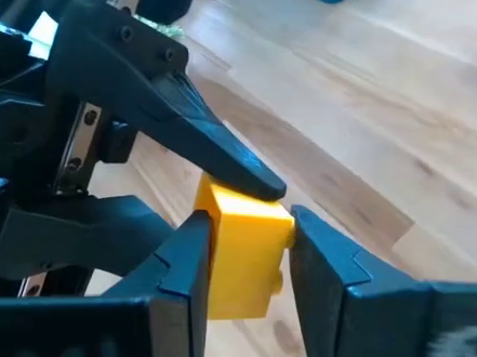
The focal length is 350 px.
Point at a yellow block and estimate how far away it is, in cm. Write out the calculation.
Location: (252, 232)
Opposite edges: (244, 195), (244, 317)
Size in pixels = 317 − 195 = 122 px
Physical size ≈ 3.7 cm
Depth = focal length × physical size / size in pixels = 350 × 3.7 / 122 = 10.6 cm
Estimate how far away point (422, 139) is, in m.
0.299
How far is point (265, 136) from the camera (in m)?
0.383
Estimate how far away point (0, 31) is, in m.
0.118
